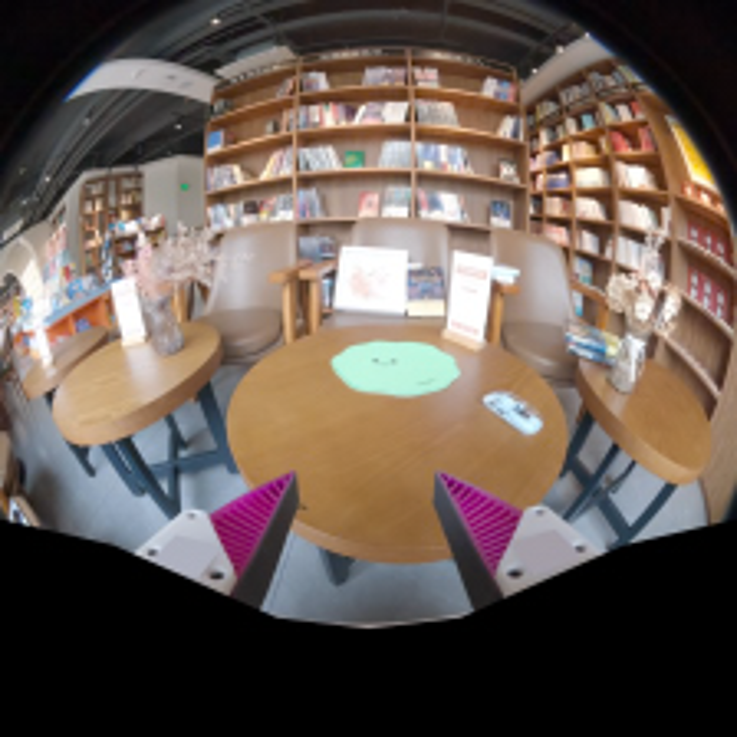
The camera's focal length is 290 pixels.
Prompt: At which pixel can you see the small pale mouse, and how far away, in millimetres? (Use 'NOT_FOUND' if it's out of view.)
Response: (x=514, y=412), 413 mm

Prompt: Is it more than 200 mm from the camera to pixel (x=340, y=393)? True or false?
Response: true

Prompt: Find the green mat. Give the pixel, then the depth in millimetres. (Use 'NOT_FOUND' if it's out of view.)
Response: (x=396, y=370), 555 mm

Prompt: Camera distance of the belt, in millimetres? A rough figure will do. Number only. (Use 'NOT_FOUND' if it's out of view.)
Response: NOT_FOUND

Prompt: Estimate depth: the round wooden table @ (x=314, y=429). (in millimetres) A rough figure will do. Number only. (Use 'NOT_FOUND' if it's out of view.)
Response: 405

